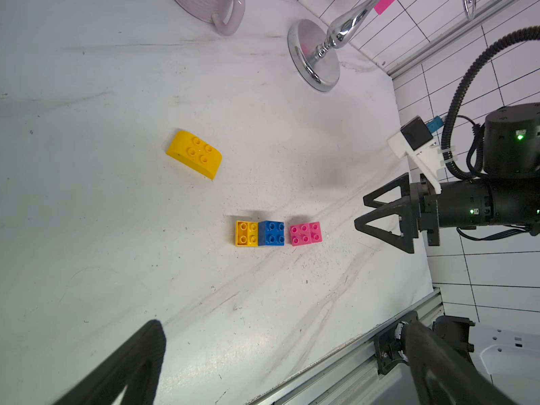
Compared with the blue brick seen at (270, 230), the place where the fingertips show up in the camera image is lower.
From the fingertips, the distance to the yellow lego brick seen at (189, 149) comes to 0.246m.
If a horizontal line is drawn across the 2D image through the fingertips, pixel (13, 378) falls below it.
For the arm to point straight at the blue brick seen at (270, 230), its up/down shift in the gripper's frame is 0.082m down.
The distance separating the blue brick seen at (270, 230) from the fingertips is 0.216m.
